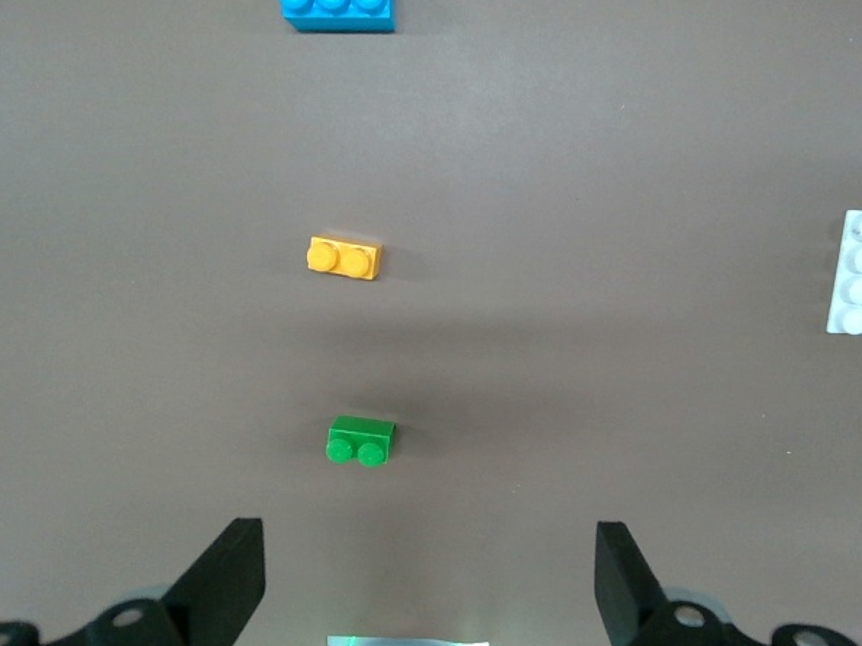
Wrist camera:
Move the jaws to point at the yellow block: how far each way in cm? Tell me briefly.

9.7 cm left and 8.7 cm up to line up with the yellow block.

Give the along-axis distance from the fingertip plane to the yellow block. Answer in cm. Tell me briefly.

Around 37.7 cm forward.

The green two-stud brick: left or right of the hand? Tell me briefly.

Pretty sure it's left.

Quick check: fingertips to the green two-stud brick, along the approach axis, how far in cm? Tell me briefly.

The green two-stud brick: 40.4 cm.

